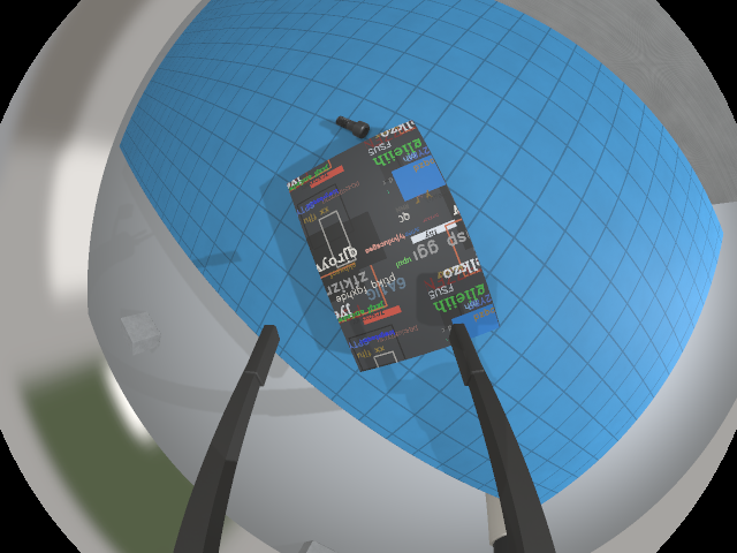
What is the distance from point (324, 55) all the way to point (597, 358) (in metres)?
0.53

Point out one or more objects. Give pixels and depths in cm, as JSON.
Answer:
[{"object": "book", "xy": [392, 249], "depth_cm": 21.8}, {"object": "bolt", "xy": [355, 127], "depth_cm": 22.7}]

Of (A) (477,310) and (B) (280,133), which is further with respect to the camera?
(B) (280,133)

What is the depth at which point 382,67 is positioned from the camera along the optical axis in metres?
0.23

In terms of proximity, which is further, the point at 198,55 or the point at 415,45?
the point at 198,55

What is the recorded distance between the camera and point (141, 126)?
14.95 inches

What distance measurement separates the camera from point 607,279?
18.8cm

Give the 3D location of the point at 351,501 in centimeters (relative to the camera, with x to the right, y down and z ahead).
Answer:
(-12.3, 165.3, 128.9)

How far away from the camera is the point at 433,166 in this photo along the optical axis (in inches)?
7.89

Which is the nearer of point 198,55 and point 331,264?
point 331,264

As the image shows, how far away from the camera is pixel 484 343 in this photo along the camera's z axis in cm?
23.4

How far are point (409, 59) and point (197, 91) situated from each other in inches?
16.22

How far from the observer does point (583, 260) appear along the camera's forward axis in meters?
0.20

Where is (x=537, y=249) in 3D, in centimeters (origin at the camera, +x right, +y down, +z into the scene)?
(17.1, -2.7, 21.1)

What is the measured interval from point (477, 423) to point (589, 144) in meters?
0.36

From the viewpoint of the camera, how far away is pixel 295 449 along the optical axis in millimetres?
1335

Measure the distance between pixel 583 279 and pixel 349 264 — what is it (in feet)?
0.83

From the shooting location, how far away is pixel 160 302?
1.57 m
